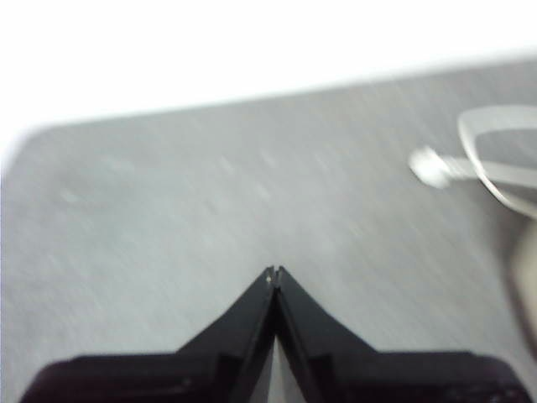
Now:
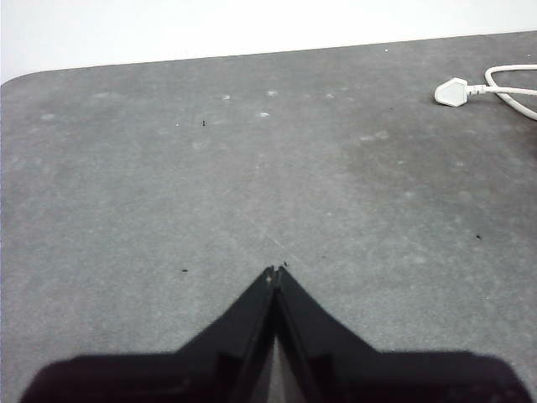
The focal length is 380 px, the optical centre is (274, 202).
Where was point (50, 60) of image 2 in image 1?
[60, 119]
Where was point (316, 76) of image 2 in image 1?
[308, 135]
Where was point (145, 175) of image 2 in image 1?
[165, 277]
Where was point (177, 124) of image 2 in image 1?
[186, 208]
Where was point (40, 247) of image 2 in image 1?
hidden
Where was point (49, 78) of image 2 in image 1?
[61, 138]
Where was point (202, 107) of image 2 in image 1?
[206, 182]
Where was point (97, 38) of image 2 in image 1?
[102, 97]
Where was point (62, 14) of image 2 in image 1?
[66, 80]
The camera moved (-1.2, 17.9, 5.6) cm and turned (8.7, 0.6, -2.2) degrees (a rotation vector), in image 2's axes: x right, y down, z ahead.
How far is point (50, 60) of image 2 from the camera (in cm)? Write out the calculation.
Same point in image 1: (60, 119)
Lens distortion: small
With the camera's turn undone = (60, 119) rotated by (-8.7, -0.6, 2.2) degrees = (62, 170)
Disparity in y = 170 - 60 = 110 px
Pixels from centre = 170 - 202 = -32 px
Depth = (focal length * move down - pixels from centre * move ahead) / disparity = (380 * 17.9 - (-32) * 5.6) / 110 = (6802 - (-179.2)) / 110 = 6981.2 / 110 = 63.5 cm
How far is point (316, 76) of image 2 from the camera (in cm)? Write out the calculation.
Same point in image 1: (308, 135)
Lens distortion: small
With the camera's turn undone = (308, 135) rotated by (-8.7, -0.6, 2.2) degrees = (305, 195)
Disparity in y = 195 - 76 = 119 px
Pixels from centre = 195 - 202 = -7 px
Depth = (focal length * move down - pixels from centre * move ahead) / disparity = (380 * 17.9 - (-7) * 5.6) / 119 = (6802 - (-39.2)) / 119 = 6841.2 / 119 = 57.5 cm
